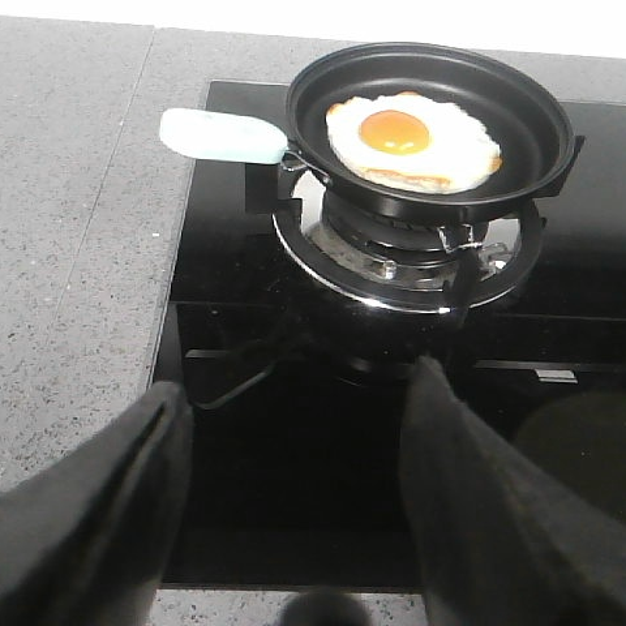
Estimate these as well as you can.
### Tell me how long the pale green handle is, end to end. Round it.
6 centimetres

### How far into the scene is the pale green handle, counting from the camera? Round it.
29 centimetres

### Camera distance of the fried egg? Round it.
37 centimetres

